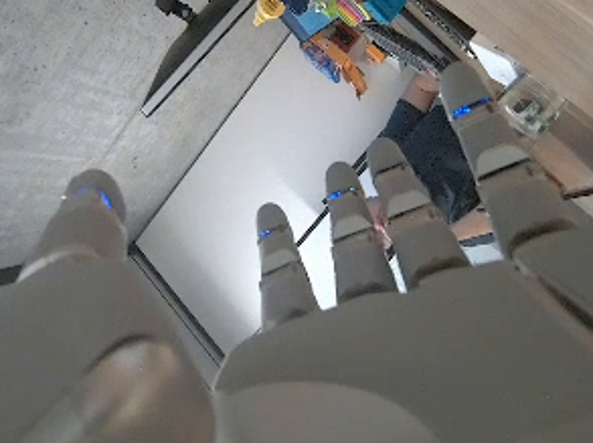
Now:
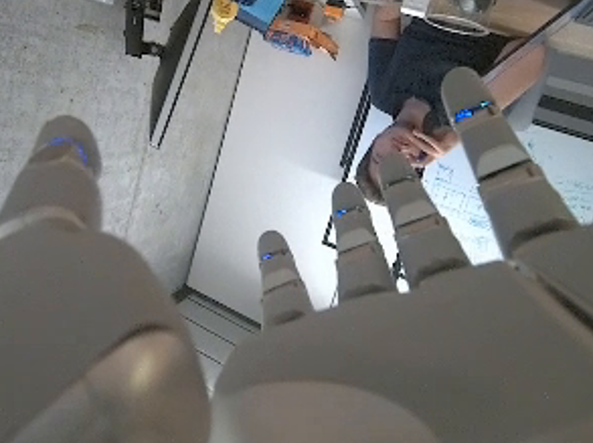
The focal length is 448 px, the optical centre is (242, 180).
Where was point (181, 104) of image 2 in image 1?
[196, 72]
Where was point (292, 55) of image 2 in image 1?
[320, 74]
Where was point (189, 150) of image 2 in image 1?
[186, 119]
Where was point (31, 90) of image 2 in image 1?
out of view
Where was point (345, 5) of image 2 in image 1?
[388, 53]
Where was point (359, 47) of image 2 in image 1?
[386, 99]
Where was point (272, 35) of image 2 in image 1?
[308, 47]
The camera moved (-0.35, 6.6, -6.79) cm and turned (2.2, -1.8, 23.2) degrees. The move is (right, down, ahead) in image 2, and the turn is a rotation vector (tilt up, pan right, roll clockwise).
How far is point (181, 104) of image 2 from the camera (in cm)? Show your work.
Same point in image 1: (196, 72)
Lens distortion: small, but non-square pixels can throw off triangulation
Depth ≈ 212.3 cm
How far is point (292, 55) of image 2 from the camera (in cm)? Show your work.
Same point in image 1: (320, 74)
Lens distortion: small, but non-square pixels can throw off triangulation
Depth ≈ 239.6 cm
